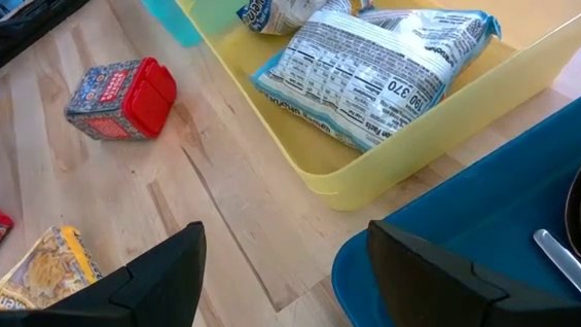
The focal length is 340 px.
Input: I'm curious how wide the small red spice box @ 118,107 is. Report lengths in inches.
Output: 3.8
Input: Depth to the blue tray @ 480,215, please. Report lengths in inches.
Output: 7.0
Input: How far are the yellow tray @ 336,176 and the blue tray @ 480,215 from each other? Report lengths in inches.
Output: 3.4
